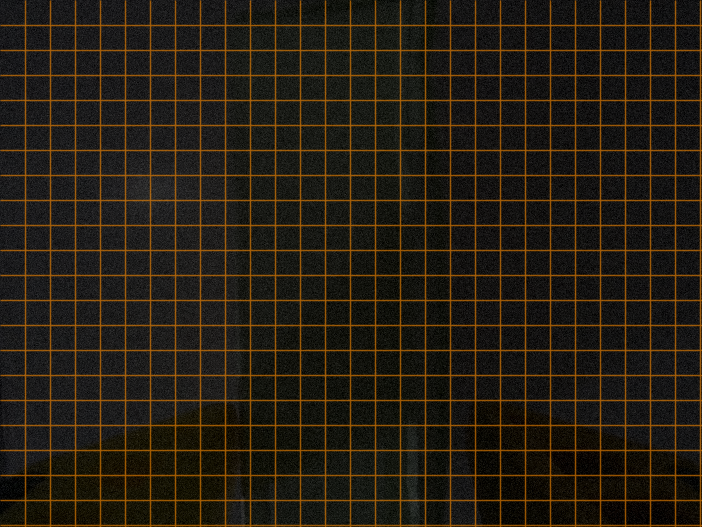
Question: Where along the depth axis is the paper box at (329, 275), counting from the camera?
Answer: Approximately 8.5 centimeters.

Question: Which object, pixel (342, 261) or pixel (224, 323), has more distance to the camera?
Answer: Pixel (224, 323).

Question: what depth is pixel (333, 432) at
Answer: Approximately 8.5 centimeters.

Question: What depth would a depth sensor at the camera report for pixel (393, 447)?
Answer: Approximately 8.4 centimeters.

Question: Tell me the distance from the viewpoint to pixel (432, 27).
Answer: Approximately 18.1 centimeters.

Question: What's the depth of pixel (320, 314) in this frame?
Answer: Approximately 8.6 centimeters.

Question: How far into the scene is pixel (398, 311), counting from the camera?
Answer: Approximately 8.4 centimeters.

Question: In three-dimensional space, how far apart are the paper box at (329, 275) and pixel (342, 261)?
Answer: Approximately 0.4 centimeters.

